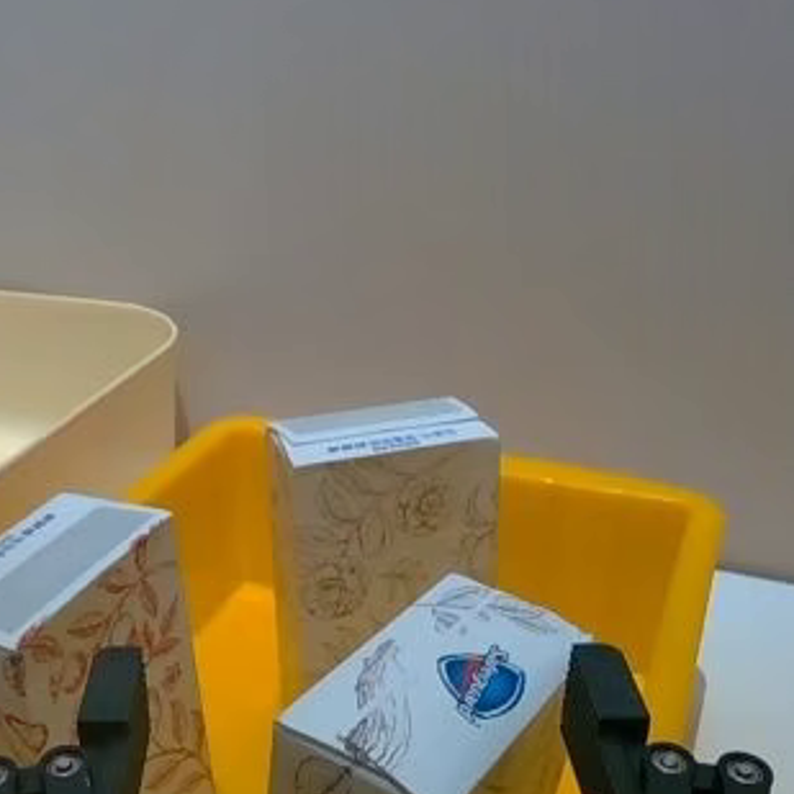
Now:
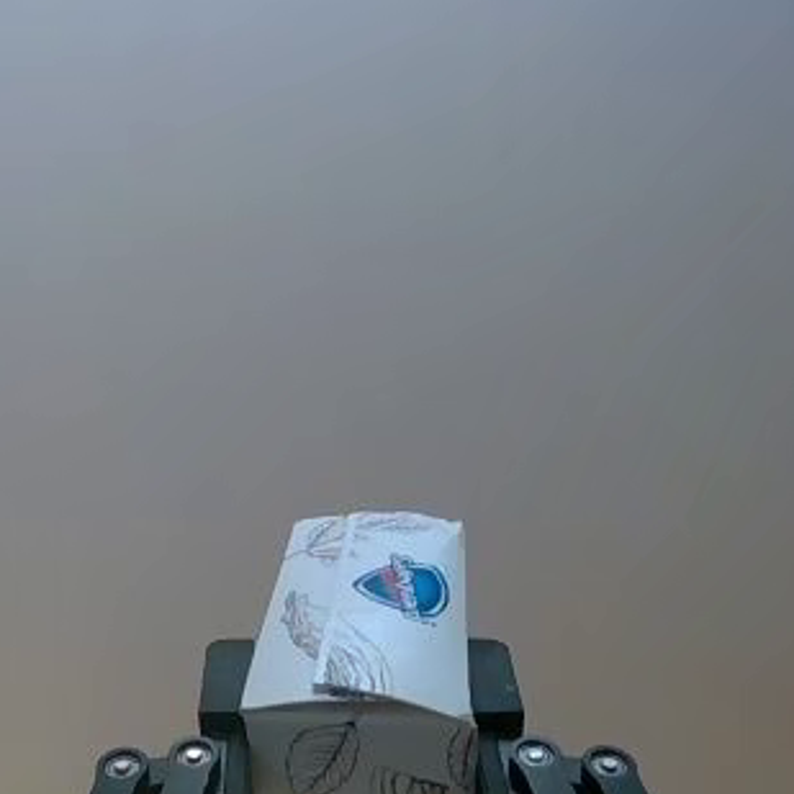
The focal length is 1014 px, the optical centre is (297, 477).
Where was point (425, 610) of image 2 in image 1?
moved
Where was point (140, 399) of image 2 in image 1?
out of view
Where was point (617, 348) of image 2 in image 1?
out of view
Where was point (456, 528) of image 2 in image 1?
moved
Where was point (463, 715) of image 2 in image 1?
moved
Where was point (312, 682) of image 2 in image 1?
moved
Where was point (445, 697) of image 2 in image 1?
moved
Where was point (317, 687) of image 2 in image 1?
moved
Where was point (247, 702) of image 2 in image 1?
moved
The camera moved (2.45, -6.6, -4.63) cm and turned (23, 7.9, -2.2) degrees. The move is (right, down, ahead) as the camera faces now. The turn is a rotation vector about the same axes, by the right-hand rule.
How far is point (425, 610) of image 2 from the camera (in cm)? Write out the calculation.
In image 1: it moved, so can't triangulate
Estimated depth ≈ 16.5 cm
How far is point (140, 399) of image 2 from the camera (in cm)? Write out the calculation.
In image 1: out of view, so can't triangulate
Estimated depth ≈ 46.4 cm
